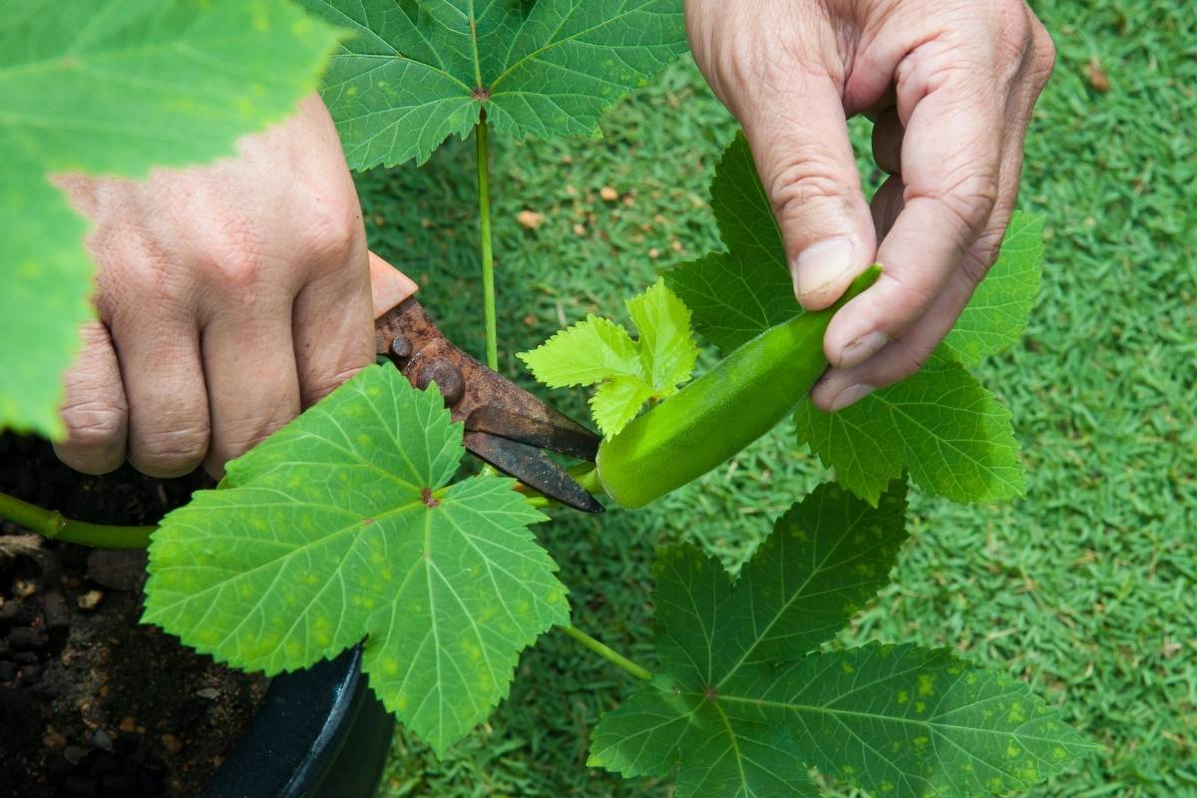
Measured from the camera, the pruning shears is 49 cm away.
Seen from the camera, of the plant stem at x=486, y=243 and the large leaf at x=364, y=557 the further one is the plant stem.
